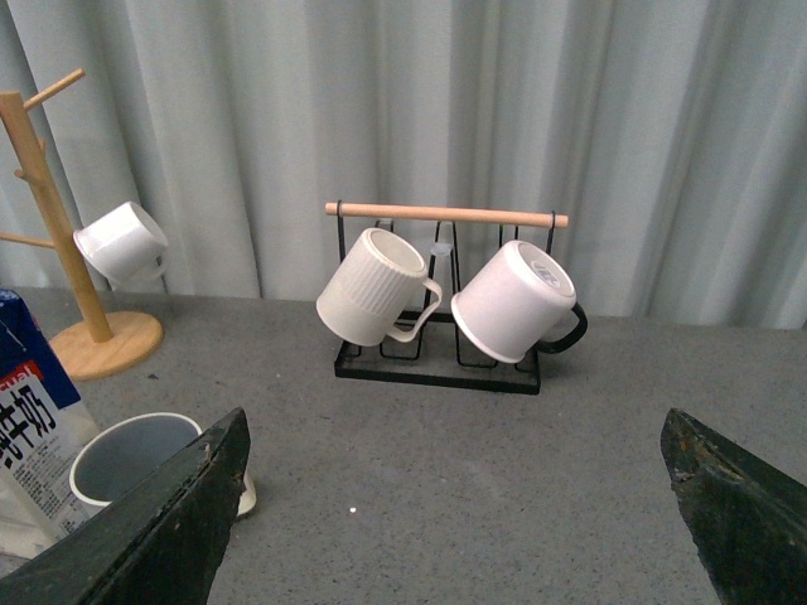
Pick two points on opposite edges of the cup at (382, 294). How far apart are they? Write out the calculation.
Actual span ≈ 11.5 cm
Edge pixels: (351, 342), (414, 248)
Span in the image = √((414 - 351)² + (342 - 248)²) = 113 px
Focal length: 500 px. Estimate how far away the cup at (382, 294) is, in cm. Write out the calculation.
Depth = focal length × actual span / span in the image = 500 × 11.5 / 113 = 50.9 cm
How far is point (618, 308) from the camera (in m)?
0.682
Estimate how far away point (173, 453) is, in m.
0.379
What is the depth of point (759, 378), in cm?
56.1
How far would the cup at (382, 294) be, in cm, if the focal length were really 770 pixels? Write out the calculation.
Depth = focal length × actual span / span in the image = 770 × 11.5 / 113 = 78.4 cm
